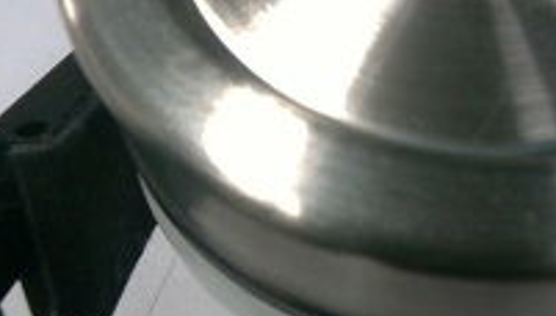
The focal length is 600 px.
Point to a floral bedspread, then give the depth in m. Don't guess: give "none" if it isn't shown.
none
Point to the lid, then give the depth in m. Don't guess: give "none" if it isn't shown.
(x=466, y=12), 0.06 m
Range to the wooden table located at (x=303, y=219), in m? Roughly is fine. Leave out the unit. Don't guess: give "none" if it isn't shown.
none
